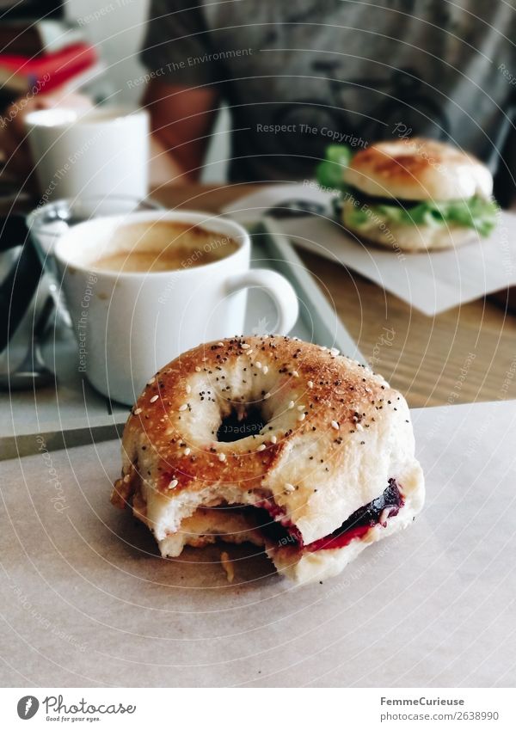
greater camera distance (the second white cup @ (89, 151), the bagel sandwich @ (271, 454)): the second white cup
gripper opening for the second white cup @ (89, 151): 7.6 centimetres
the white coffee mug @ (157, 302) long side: 10.3 centimetres
